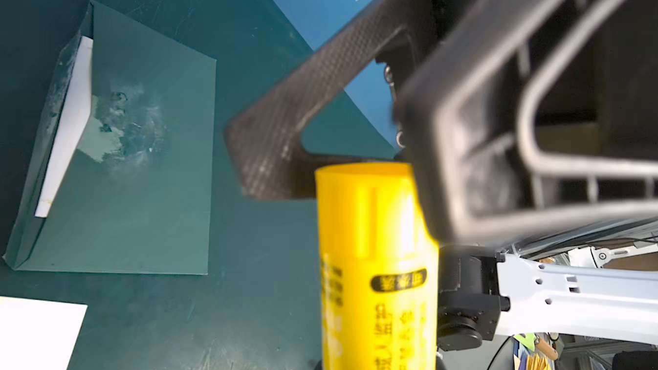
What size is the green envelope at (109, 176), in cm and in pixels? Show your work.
Actual size ~ 20.7 cm
Edges: (104, 272), (118, 12)
Size in the image = sqrt((118 - 104)**2 + (272 - 12)**2) = 260 px
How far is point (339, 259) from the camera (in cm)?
6.6
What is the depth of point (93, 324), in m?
0.204
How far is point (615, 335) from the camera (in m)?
0.306
